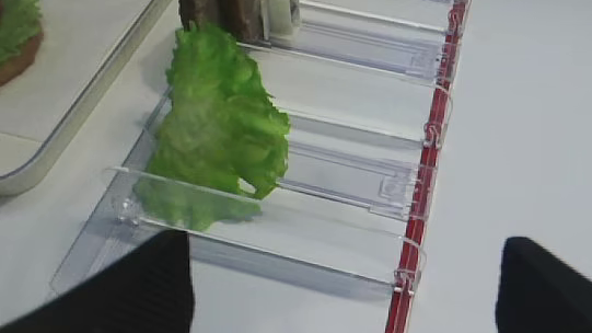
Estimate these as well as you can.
[request] If the red strip and the lettuce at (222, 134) were accidentally swapped, on which side of the red strip would the lettuce then be, left or right?
[reply] Right.
[request] If a detector's box slid from the red strip onto the lettuce by mistake, did it slide right or left?
[reply] Left.
[request] If your eyes travel up the frame, which of the red strip or the lettuce is the final one they meet?
[reply] The lettuce.
